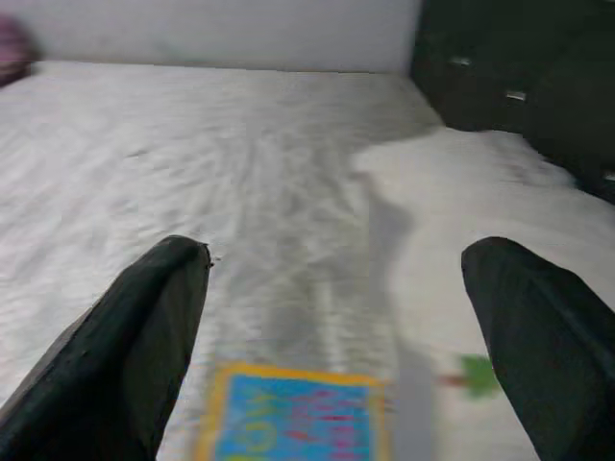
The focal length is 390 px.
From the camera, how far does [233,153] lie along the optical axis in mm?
864

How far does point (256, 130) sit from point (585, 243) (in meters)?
0.74

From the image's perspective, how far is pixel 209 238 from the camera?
63.6 cm

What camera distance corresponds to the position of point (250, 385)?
0.44 metres

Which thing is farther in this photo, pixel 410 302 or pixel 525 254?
pixel 410 302

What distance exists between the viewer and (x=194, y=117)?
1.00 metres

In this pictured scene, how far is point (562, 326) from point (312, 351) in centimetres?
44.2

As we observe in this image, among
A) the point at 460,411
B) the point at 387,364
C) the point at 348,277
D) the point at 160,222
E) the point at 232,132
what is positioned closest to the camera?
the point at 460,411

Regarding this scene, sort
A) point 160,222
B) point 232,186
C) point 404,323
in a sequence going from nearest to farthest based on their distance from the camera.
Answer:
point 404,323
point 160,222
point 232,186

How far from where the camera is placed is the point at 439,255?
42.5 cm

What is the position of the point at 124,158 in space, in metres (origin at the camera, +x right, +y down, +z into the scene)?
(-0.387, -0.143, 0.824)

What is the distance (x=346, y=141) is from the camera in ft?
3.04

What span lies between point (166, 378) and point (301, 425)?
14.88 inches

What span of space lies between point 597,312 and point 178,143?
913 millimetres

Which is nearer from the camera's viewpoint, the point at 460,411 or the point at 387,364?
the point at 460,411

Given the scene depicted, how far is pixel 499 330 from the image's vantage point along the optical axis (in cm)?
8.8

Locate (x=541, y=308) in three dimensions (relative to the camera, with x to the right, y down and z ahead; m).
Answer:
(0.043, 0.015, 0.073)

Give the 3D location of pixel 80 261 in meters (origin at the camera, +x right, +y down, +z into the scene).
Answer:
(-0.339, 0.052, 0.582)

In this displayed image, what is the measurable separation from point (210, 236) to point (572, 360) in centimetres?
61.0

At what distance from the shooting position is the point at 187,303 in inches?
3.42

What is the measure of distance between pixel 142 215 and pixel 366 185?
38.4cm

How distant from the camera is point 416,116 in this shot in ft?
3.46

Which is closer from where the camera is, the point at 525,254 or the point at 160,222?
the point at 525,254
